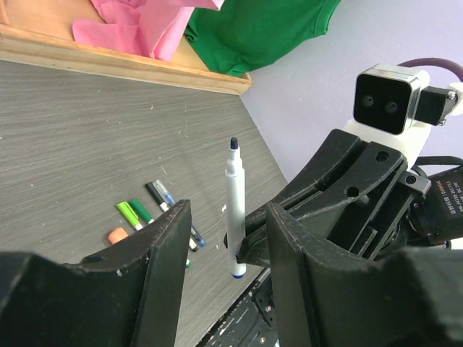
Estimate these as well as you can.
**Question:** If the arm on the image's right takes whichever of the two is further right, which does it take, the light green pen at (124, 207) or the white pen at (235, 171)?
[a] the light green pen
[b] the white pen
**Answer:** [b] the white pen

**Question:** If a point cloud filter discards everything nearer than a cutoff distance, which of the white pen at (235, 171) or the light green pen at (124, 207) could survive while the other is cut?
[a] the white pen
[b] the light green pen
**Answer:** [b] the light green pen

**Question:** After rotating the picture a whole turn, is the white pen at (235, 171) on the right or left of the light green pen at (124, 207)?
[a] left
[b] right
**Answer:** [b] right

